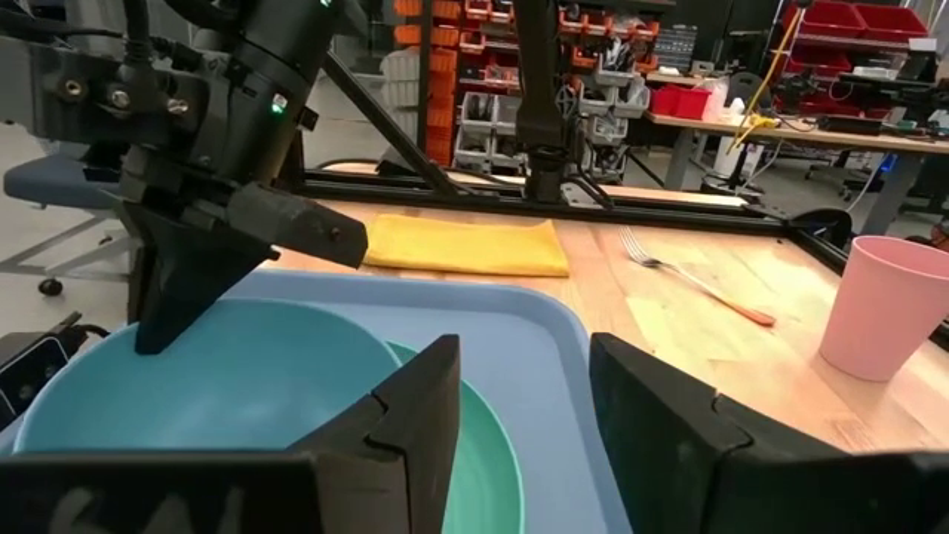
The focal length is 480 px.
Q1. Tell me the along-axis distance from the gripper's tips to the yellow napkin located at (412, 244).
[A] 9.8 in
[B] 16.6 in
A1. [B]

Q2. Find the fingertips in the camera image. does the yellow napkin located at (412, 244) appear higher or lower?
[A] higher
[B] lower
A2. [A]

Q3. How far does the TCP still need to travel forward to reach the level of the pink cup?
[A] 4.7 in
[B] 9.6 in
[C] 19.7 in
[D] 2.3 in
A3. [B]

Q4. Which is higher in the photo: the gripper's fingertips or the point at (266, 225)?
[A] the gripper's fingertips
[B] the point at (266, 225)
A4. [B]

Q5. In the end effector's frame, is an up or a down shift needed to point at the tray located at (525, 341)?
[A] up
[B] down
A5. [B]

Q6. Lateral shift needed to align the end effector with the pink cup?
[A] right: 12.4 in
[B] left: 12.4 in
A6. [A]

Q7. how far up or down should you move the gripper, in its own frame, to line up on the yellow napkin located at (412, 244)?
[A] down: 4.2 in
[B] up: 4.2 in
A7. [A]

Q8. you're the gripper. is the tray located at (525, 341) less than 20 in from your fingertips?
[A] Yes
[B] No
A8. [A]

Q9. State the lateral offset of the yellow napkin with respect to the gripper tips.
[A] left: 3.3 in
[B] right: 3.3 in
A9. [A]

